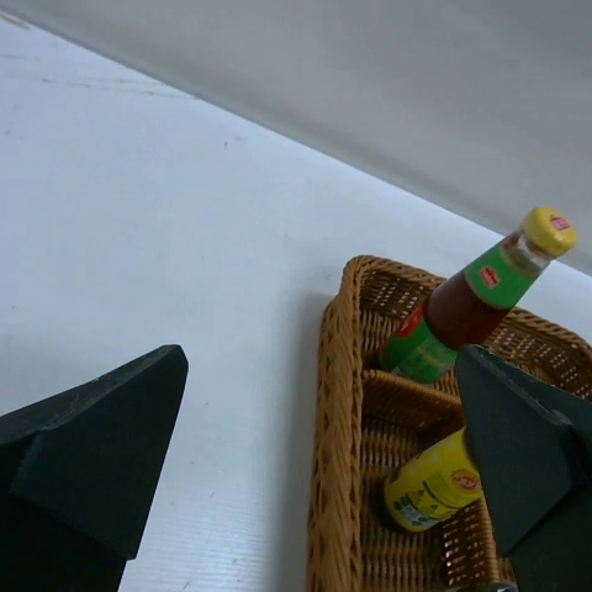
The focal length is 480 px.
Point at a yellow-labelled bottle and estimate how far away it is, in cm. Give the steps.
Position in the image: (437, 484)
Opposite edges: (414, 457), (451, 515)
Apparent span = √((451 - 414)² + (515 - 457)²) = 69 px
True span ≈ 4.1 cm
Depth = focal length · true span / apparent span = 480 · 4.1 / 69 = 28.5 cm
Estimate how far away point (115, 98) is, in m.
0.49
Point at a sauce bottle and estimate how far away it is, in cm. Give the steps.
Position in the image: (464, 308)
Opposite edges: (455, 274), (500, 320)
Apparent span = √((500 - 455)² + (320 - 274)²) = 64 px
True span ≈ 4.3 cm
Depth = focal length · true span / apparent span = 480 · 4.3 / 64 = 32.2 cm
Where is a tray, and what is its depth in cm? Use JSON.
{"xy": [376, 418], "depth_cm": 37.9}
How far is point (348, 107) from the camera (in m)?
0.59
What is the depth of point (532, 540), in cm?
9.3
